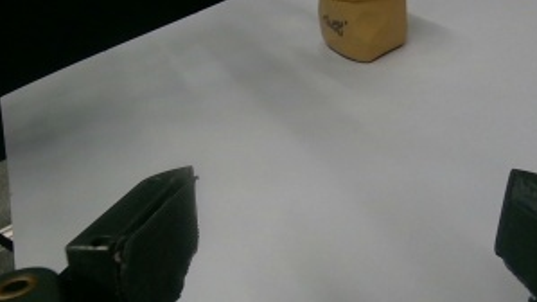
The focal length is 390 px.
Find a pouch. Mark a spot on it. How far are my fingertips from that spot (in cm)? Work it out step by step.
Where the fingertips would meet: at (339, 195), depth: about 11.2 cm
Pouch: at (361, 6), depth: about 31.8 cm
Ahead = object depth - fingertip depth = 31.8 - 11.2 = 20.6 cm
Right of the fingertips: about 3.5 cm
Down from the fingertips: about -14.2 cm
Distance = sqrt(ahead^2 + right^2 + down^2) = sqrt(20.6^2 + 3.5^2 + (-14.2)^2) = 25.3 cm
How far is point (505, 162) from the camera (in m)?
0.24
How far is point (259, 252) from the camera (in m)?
0.23
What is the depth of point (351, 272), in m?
0.21
